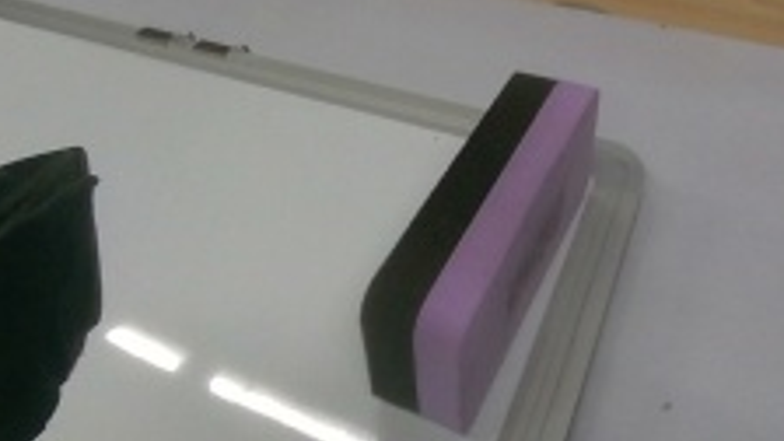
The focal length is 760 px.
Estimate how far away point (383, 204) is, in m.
0.281
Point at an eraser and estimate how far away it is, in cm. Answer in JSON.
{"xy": [453, 285], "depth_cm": 18.8}
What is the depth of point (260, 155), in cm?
30.4
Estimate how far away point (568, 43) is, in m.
0.368
